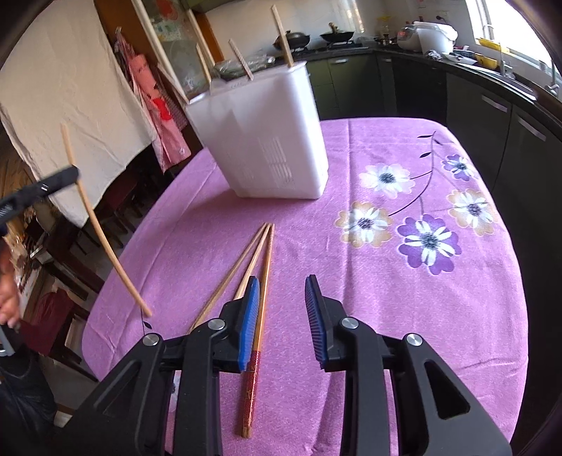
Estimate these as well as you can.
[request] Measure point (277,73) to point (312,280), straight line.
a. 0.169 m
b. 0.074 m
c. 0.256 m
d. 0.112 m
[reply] a
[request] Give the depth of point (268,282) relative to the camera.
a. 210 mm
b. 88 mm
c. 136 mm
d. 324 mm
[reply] a
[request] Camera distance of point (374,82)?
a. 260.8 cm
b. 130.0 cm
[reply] b
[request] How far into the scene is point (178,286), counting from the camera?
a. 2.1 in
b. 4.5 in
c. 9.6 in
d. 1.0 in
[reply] c
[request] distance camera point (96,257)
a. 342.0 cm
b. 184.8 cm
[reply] b
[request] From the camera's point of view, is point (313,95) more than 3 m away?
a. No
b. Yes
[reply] a
